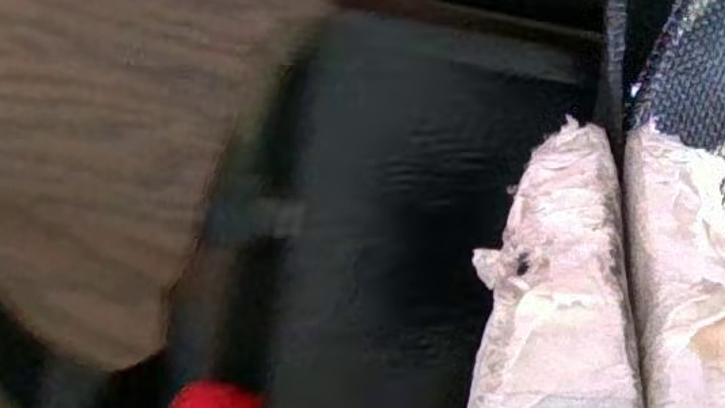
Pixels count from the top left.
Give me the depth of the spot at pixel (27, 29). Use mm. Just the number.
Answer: 325
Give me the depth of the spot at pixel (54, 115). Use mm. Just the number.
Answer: 327
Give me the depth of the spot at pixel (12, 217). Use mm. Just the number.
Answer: 336
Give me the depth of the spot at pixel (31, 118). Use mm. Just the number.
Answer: 329
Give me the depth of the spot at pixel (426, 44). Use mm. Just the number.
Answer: 134
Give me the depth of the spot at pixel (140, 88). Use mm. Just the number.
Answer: 319
